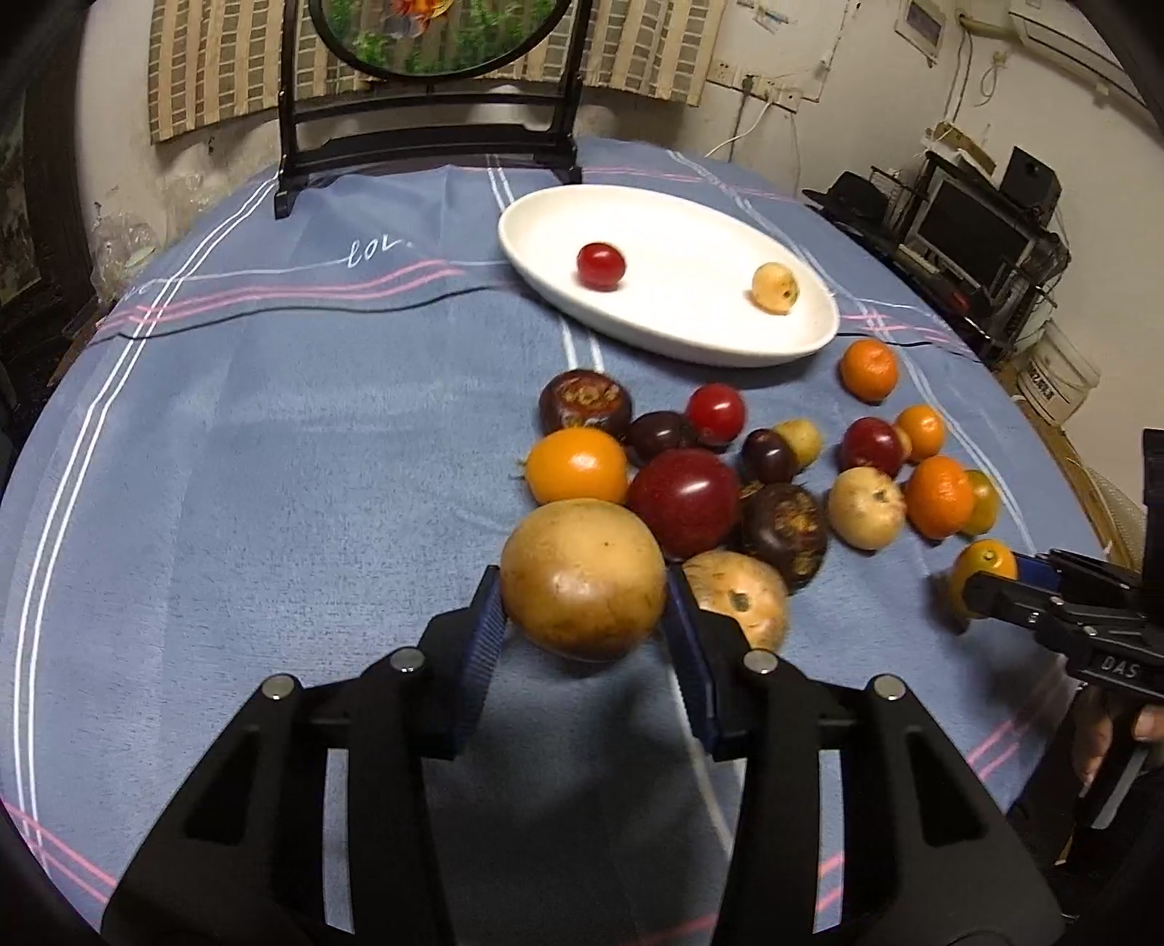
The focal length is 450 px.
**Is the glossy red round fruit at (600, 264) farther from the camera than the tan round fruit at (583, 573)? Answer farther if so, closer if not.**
farther

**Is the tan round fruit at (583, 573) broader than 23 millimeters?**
yes

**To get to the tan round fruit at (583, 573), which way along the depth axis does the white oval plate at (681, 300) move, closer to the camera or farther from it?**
closer

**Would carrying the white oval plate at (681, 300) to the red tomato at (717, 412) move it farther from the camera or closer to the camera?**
closer

